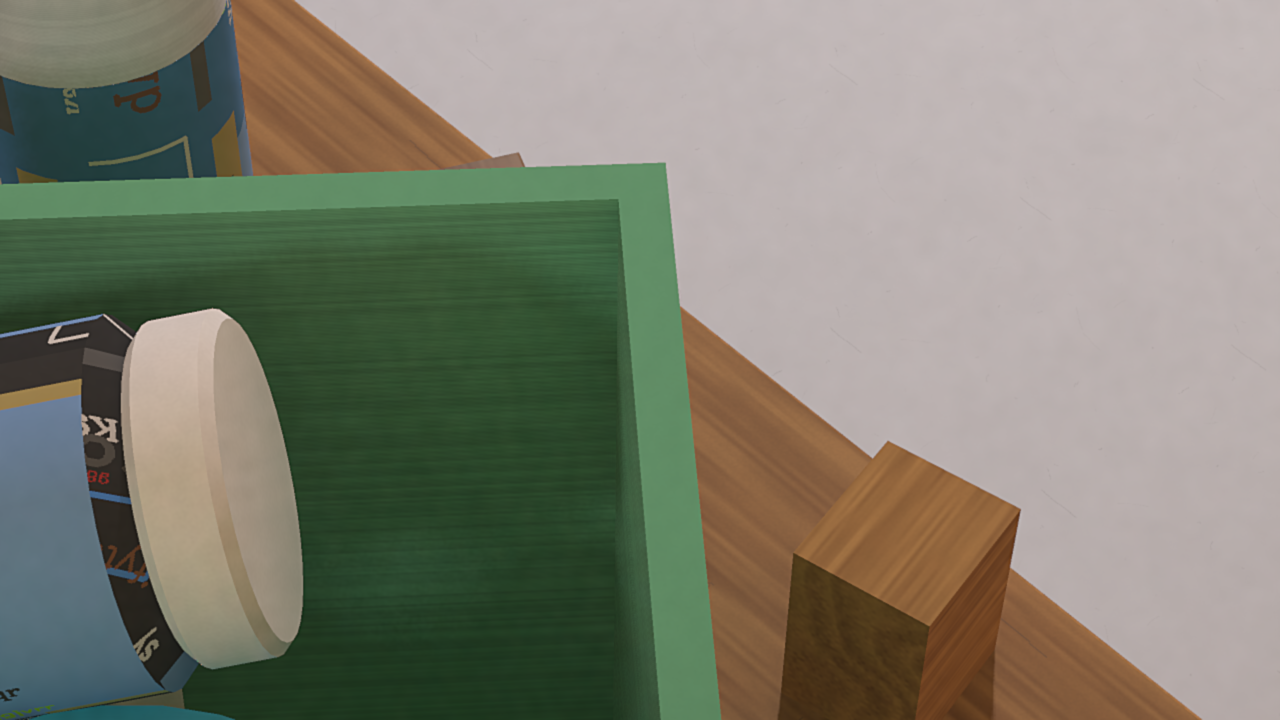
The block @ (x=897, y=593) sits 565mm from the camera.
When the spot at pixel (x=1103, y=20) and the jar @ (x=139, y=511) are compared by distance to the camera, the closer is the jar @ (x=139, y=511).
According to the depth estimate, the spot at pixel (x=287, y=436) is 517mm from the camera.
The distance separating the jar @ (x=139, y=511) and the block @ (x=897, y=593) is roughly 203mm.
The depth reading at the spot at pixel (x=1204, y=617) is 1667mm.
